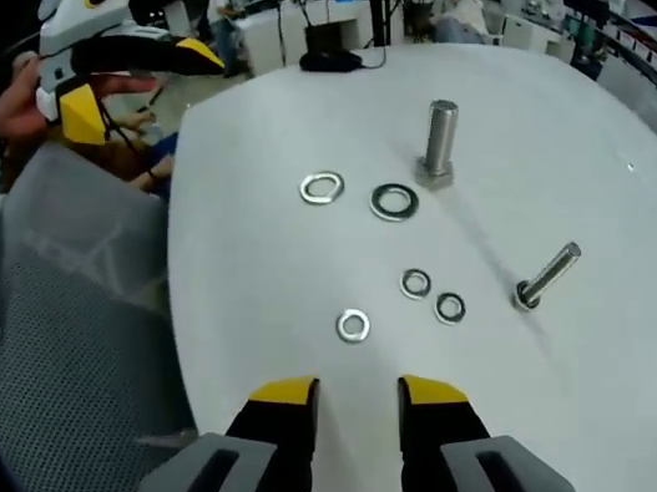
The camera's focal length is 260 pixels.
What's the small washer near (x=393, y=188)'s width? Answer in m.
0.035m
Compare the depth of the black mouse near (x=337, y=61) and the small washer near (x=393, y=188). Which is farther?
the black mouse
